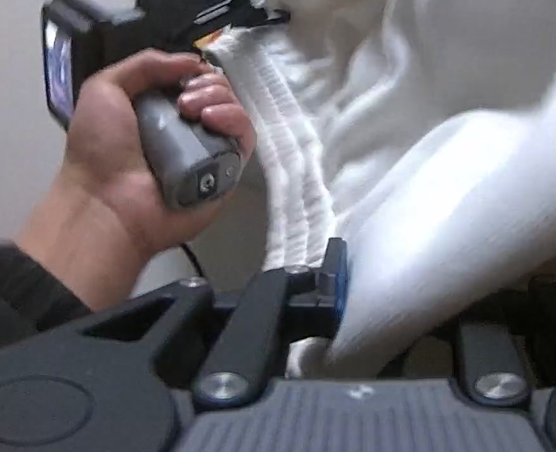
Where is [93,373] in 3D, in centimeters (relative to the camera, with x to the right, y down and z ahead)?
(-2.7, 2.2, 6.4)

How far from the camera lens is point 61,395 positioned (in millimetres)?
58

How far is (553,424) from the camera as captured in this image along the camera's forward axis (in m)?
0.047

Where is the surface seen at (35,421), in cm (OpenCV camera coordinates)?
(-3.3, 2.7, 5.4)

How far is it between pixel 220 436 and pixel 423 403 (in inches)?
1.04

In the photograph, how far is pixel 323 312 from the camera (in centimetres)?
9.5

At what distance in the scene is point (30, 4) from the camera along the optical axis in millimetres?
1308

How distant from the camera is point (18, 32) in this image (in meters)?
1.301

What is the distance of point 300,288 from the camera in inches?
3.92

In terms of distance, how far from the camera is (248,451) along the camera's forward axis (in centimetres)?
5.3

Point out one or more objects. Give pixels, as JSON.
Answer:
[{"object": "plain white ribbed-knit garment", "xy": [515, 74]}]

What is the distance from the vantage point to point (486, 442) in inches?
1.94

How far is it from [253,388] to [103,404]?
0.021 m
